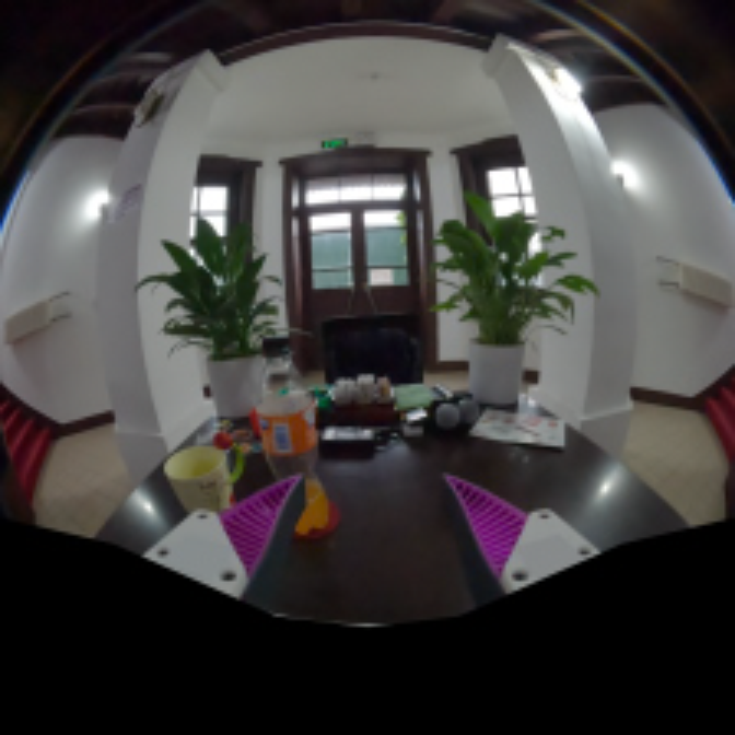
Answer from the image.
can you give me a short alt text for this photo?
fisheye view of a cluttered dark table in a white-walled room with leafy potted plants.
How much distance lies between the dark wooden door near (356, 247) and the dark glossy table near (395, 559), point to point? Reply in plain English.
Best guess: 3.79 metres.
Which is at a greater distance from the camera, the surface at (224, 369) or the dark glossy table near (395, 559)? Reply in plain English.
The surface at (224, 369).
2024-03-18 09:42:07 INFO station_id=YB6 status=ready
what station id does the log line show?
YB6
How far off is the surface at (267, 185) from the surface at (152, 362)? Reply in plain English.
Around 3.02 metres.
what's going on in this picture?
a gripper with purple ribbed fingers is over a dark table holding a mug, a bottle and other small items, with two potted plants and a doorway behind it.
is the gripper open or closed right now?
it's open
